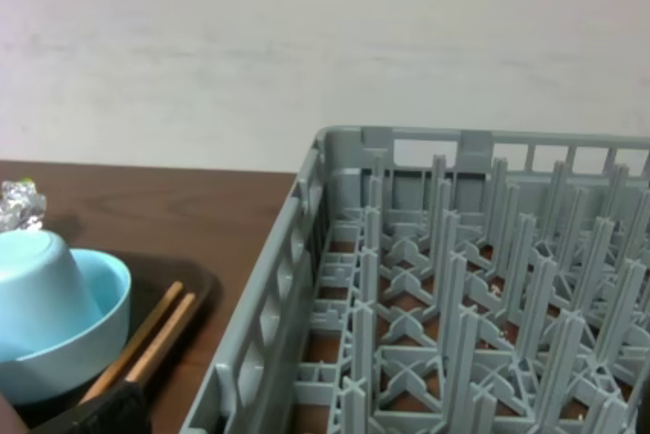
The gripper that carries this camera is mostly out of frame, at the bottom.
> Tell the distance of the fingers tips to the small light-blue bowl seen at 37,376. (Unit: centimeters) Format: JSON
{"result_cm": 27.1}
